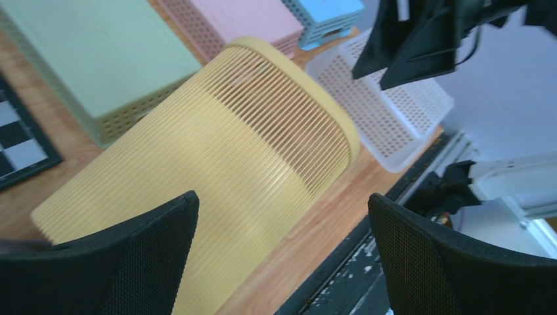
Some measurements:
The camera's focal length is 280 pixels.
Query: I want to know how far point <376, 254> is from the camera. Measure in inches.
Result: around 22.4 inches
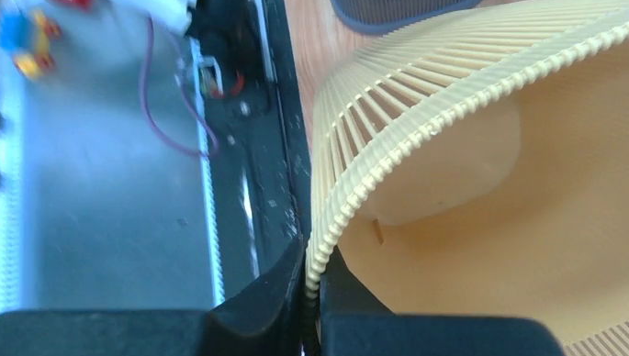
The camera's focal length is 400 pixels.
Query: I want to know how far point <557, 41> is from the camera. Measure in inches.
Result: around 3.3 inches
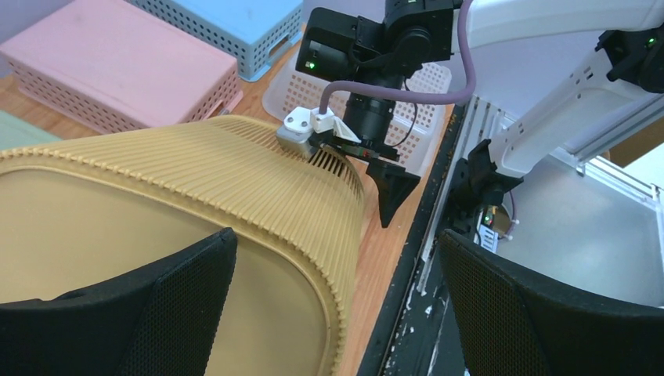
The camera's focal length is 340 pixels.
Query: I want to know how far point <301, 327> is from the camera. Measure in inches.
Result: around 6.3 inches
